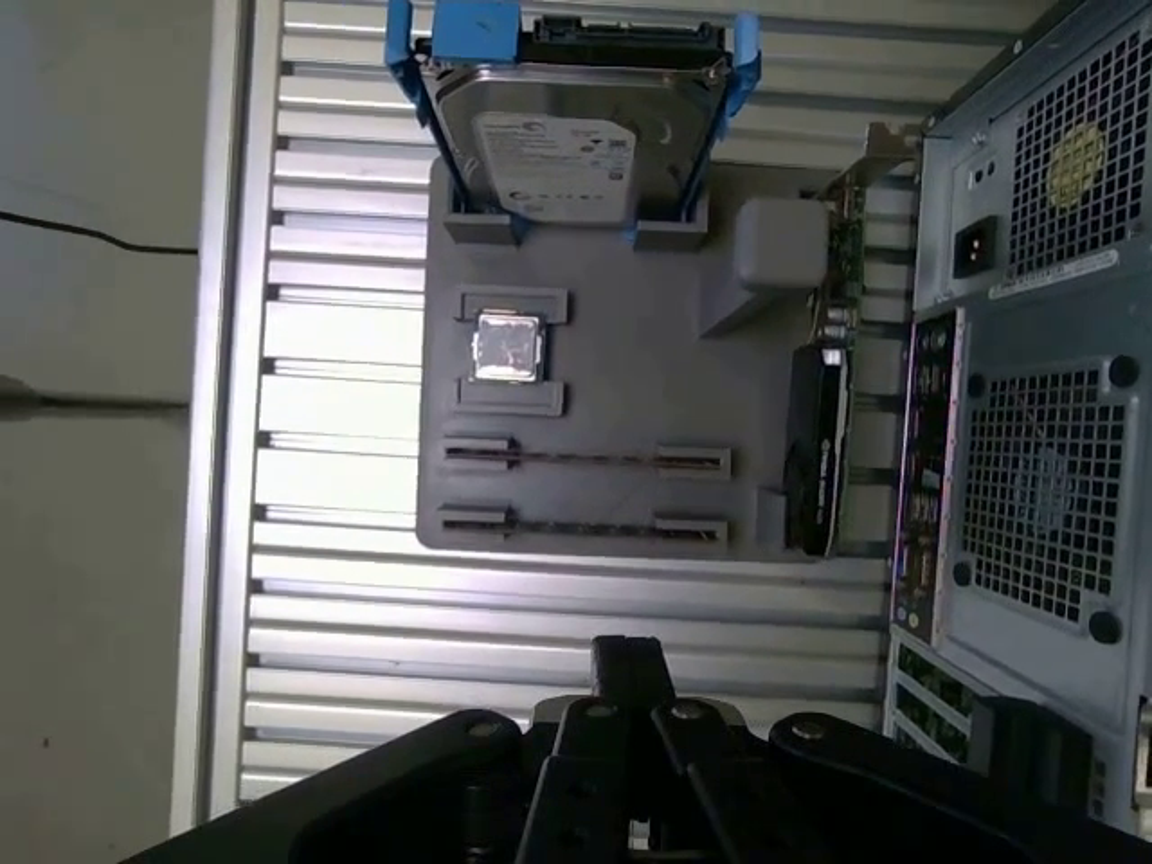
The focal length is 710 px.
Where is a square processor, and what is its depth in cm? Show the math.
Pixel: (506, 346)
Endpoints: (472, 344), (543, 350)
Span in pixels = √((543 - 472)² + (350 - 344)²) = 71 px
Actual span ≈ 3.6 cm
Distance = focal length · actual span / span in pixels = 710 · 3.6 / 71 = 36.0 cm
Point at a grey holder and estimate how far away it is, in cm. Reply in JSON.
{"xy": [612, 362], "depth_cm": 36.9}
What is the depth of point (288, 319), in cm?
37.7
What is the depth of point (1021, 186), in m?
0.306
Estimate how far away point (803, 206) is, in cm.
23.3
